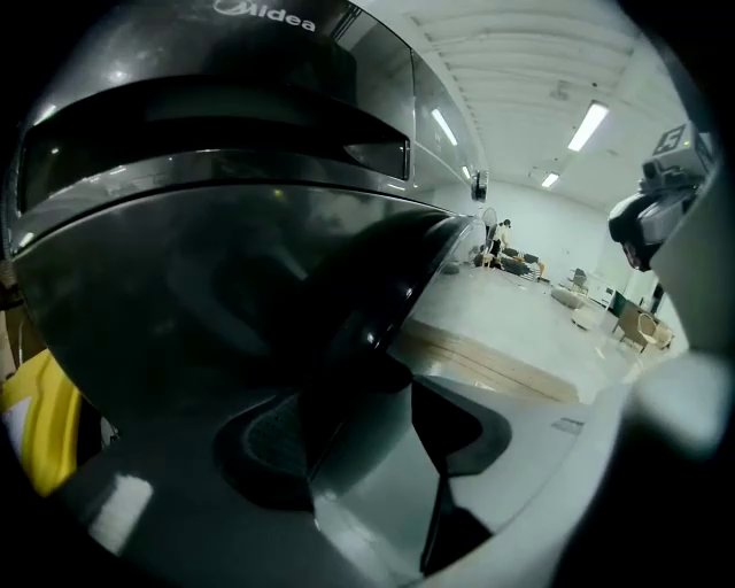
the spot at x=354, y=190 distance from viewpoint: 9 cm
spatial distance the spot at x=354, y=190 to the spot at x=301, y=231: 4 cm
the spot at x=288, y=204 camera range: 7 cm
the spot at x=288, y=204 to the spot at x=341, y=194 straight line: 3 cm
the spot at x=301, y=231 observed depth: 7 cm
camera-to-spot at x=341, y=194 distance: 8 cm
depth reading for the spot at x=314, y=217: 8 cm
